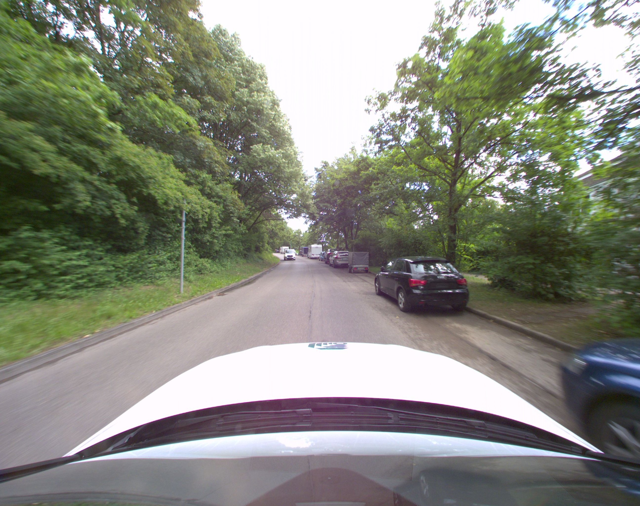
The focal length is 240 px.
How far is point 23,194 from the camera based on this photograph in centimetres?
510

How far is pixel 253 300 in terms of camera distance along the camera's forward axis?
7951mm

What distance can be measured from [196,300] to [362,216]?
23.4 m

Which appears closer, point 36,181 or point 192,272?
point 36,181

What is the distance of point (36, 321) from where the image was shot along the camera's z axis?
4.05 meters

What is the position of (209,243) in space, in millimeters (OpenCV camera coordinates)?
(-5504, -376, 11456)

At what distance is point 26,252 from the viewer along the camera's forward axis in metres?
4.72

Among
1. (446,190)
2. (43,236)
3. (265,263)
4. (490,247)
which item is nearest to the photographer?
(43,236)

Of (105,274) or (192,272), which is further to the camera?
(192,272)

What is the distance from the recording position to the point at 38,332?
3.84 metres

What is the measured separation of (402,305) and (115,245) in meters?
9.21

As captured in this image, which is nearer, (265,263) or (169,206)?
(169,206)

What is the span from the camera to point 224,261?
14660mm

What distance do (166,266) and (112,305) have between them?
11.7ft

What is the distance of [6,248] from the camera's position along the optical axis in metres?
4.43

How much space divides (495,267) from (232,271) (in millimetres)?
12916

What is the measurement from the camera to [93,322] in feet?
15.2

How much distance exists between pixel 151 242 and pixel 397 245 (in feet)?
39.7

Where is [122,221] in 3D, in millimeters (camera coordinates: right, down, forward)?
(-6161, -892, 7286)

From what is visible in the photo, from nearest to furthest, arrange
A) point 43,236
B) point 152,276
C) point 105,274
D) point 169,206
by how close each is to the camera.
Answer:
point 43,236 → point 105,274 → point 169,206 → point 152,276

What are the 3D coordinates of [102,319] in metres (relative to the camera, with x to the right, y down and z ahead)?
(-4.50, 1.36, 4.86)

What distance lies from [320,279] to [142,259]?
8.27 metres

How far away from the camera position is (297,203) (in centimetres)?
2115
